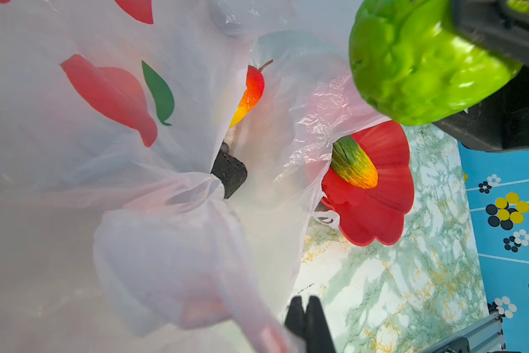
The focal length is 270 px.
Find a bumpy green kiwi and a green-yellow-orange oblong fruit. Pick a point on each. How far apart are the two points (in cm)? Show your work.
Bumpy green kiwi: pixel (415, 56), depth: about 9.5 cm
Green-yellow-orange oblong fruit: pixel (354, 162), depth: about 39.7 cm
Gap across the image: about 5.6 cm
Depth gap = 39.7 - 9.5 = 30.2 cm
Total distance = sqrt(gap across the image^2 + depth gap^2) = sqrt(5.6^2 + 30.2^2) = 30.7 cm
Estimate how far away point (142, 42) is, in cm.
18.3
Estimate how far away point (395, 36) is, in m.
0.097
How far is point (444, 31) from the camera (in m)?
0.089
